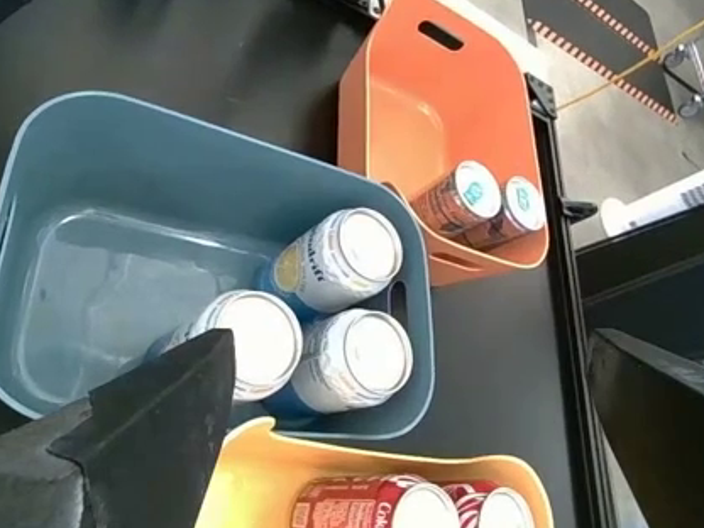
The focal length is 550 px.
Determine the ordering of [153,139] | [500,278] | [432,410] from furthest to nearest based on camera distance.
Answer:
1. [500,278]
2. [432,410]
3. [153,139]

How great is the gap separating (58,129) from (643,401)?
1.065 ft

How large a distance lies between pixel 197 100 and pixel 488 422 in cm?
42.6

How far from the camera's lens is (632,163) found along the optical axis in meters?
3.04

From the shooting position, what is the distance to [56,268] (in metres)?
0.38

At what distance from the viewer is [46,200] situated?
360mm

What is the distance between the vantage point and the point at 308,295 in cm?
39.6

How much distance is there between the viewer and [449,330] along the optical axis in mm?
580

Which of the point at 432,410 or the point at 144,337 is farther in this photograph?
the point at 432,410

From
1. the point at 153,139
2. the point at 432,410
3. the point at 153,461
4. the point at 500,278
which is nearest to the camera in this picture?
the point at 153,461

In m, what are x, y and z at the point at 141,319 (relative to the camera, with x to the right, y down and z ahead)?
(-0.153, 0.040, 0.400)

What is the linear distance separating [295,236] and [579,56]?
3190 mm

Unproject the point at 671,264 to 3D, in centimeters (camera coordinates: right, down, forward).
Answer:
(85.5, 0.2, 144.6)

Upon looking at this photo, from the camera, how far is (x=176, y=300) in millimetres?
419

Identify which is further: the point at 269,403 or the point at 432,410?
the point at 432,410

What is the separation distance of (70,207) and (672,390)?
396 millimetres

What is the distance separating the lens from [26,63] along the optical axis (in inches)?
16.54

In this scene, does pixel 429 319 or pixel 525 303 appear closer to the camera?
pixel 429 319

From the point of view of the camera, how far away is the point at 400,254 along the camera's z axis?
15.63 inches

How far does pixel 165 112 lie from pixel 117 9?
22.3 centimetres

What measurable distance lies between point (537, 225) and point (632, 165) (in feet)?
9.66

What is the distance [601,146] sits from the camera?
9.509 feet

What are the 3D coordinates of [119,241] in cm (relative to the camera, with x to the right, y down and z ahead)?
(-17.2, -1.7, 40.6)
